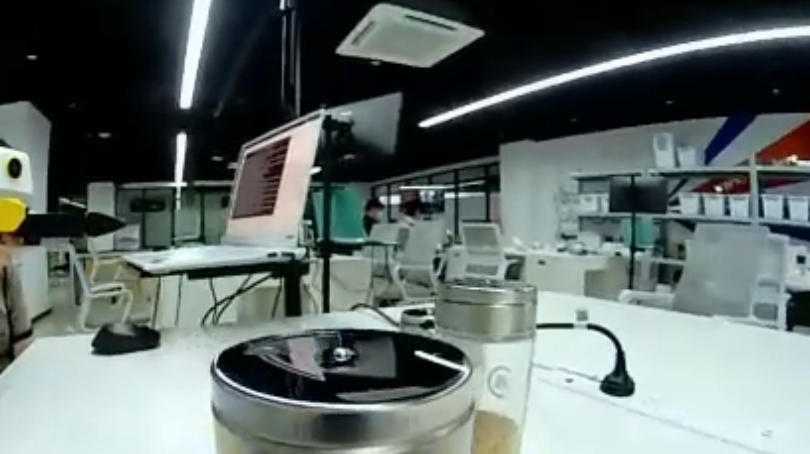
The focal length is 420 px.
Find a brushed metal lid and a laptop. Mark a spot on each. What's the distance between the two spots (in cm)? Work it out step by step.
Brushed metal lid: pixel (491, 310), depth ≈ 18.8 cm
Laptop: pixel (274, 163), depth ≈ 77.8 cm
Offset across the image ≈ 32.8 cm
Depth offset = 77.8 - 18.8 = 59.0 cm
Total distance = √(offset across the image² + depth offset²) = √(32.8² + 59.0²) = 67.5 cm
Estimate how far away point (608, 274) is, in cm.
332.9
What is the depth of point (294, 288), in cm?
85.3
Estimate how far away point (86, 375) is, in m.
0.401
